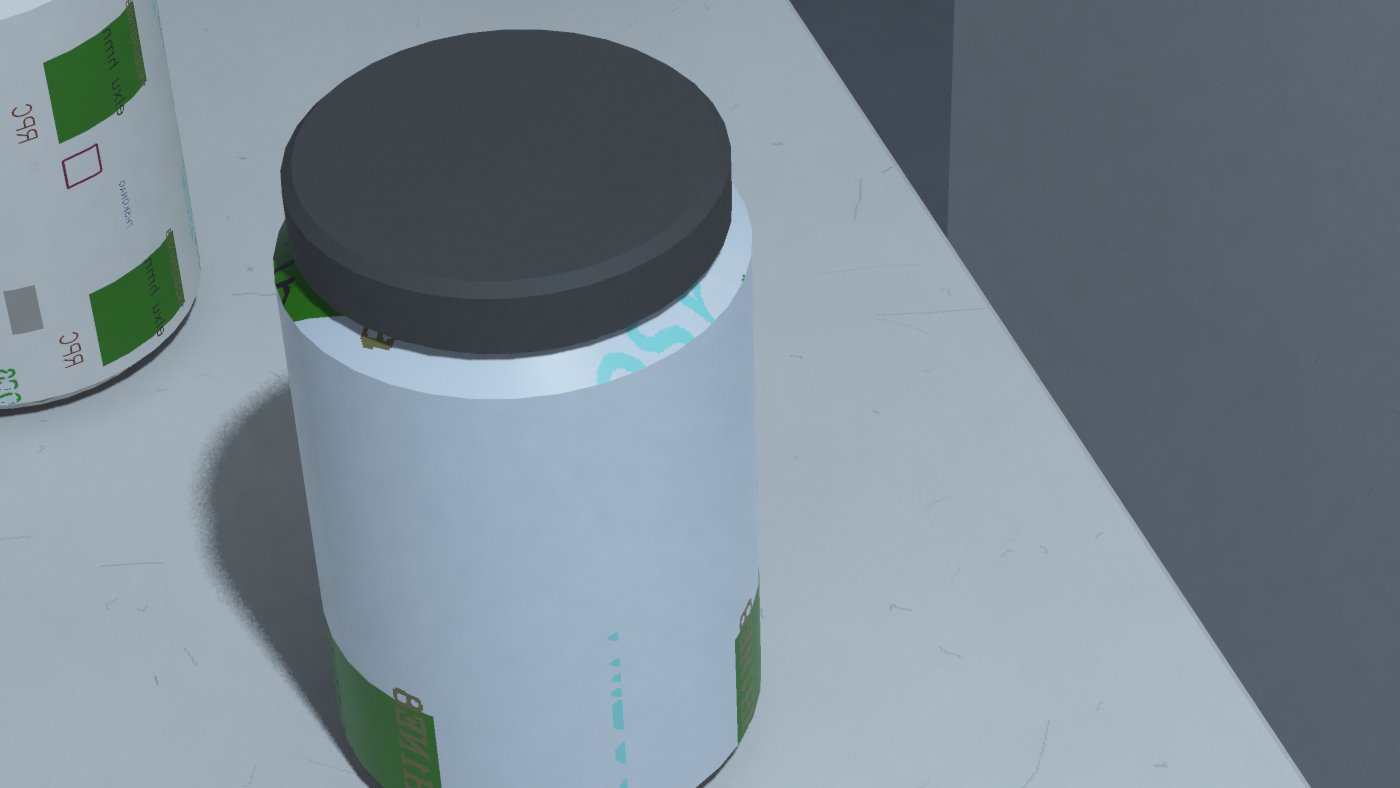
Query: quick q: the jar located at x=526, y=413 under 23 cm from the cam? Return JSON.
Result: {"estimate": false}
Query: the depth at the point at x=1091, y=319, in cm? Return JSON.
Result: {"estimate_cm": 125.2}
Query: In terms of depth, which comes first from the camera: the point at x=972, y=139 or the point at x=1297, y=304? Return JSON.
Result: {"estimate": "point at x=1297, y=304"}
Query: Who's farther from the camera here, the point at x=746, y=199 or the point at x=1163, y=490? Return JSON.
Result: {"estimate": "point at x=1163, y=490"}
Query: Of the point at x=570, y=262 and the point at x=139, y=298, which is a longer way from the camera? Return JSON.
Result: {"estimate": "point at x=139, y=298"}
Query: Find the real distance, not the image one, between the point at x=139, y=298 and the jar located at x=526, y=413. I need it in cm. Return JSON.
Result: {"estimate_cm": 19.1}
